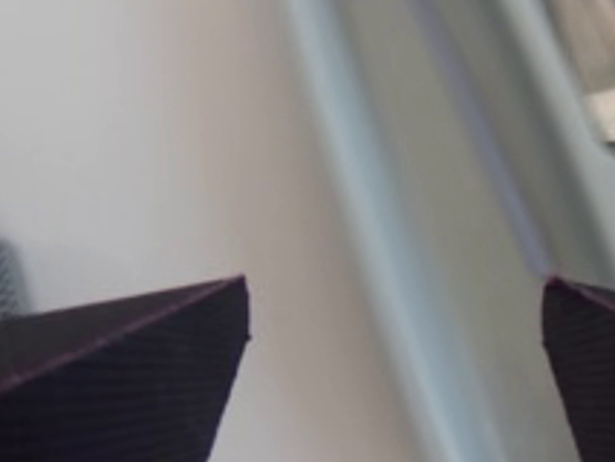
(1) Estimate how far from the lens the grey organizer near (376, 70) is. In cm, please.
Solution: Somewhere near 29.7 centimeters.
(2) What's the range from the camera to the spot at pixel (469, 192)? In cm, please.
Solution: Close to 27.0 centimeters.
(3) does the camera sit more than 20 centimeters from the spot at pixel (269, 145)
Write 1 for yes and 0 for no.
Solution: 1
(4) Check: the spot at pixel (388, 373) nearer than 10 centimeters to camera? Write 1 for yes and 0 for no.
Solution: 0
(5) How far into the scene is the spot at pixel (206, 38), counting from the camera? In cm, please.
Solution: Around 34.6 centimeters.
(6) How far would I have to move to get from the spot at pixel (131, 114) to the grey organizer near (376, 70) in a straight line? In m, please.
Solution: Somewhere around 0.145 meters.
